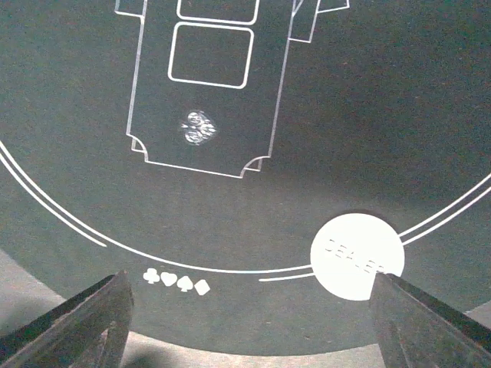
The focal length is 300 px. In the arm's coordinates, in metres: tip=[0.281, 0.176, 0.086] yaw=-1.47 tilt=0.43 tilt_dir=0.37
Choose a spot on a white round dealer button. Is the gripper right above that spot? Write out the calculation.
White round dealer button: pixel (354, 254)
Where the gripper would land: (266, 238)
Offset right in the image ≈ 0.048 m
Offset up in the image ≈ -0.007 m
Image right, in the arm's axes = (cos(yaw), sin(yaw)) = (cos(-1.47), sin(-1.47)) = (0.101, -0.995)
Image up, in the arm's axes = (-sin(yaw), cos(yaw)) = (0.995, 0.101)
Move = offset right × image right + offset up × image up = 0.048 × (0.101, -0.995) + (-0.007) × (0.995, 0.101) = (-0.002, -0.048) m
New position = tip + move = (0.281, 0.176) + (-0.002, -0.048) = (0.279, 0.128) m
Distance to move = √((-0.002)² + (-0.048)²) = 0.048 m
Lined up (within 0.02 m)? 0.048 ≥ 0.02, so no
